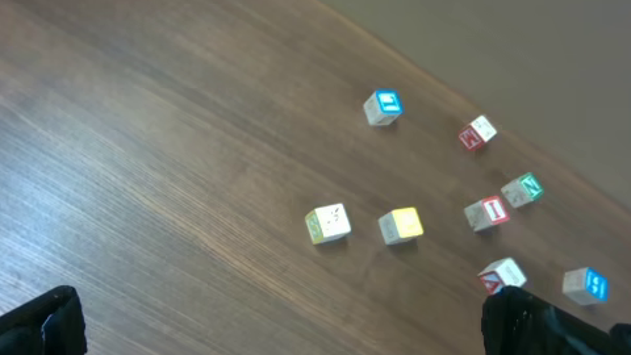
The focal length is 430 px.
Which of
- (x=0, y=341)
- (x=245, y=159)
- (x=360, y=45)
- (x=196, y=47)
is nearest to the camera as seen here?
(x=0, y=341)

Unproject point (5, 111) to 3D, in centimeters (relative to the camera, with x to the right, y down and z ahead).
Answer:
(-27.8, -5.9, 36.5)

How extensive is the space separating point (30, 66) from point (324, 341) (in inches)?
14.91

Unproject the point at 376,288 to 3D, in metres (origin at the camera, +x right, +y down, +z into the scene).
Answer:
(0.060, 0.110, 0.433)

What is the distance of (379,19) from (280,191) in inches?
11.36

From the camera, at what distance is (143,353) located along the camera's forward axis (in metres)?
0.332

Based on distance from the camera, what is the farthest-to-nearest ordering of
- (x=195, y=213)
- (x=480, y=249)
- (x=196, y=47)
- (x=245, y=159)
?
(x=480, y=249)
(x=196, y=47)
(x=245, y=159)
(x=195, y=213)

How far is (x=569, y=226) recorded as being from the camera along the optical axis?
0.578 m

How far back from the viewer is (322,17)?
0.567m

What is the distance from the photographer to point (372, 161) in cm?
49.8

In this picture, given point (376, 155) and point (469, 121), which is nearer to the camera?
point (376, 155)

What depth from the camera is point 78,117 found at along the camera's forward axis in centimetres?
38.8

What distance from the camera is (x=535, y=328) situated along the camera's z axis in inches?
3.33

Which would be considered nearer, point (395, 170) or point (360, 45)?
point (395, 170)

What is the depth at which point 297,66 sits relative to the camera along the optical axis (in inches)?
20.29

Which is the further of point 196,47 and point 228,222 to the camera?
point 196,47

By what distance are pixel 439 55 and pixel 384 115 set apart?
0.143 metres

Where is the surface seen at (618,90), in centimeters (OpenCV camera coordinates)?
(35.5, -10.3, 51.0)

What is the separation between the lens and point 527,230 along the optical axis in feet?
1.790

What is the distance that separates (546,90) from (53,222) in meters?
0.569

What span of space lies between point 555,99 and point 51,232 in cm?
58.2

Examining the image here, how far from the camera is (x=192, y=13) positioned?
48.9 cm

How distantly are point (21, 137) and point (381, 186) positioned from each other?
0.361 m
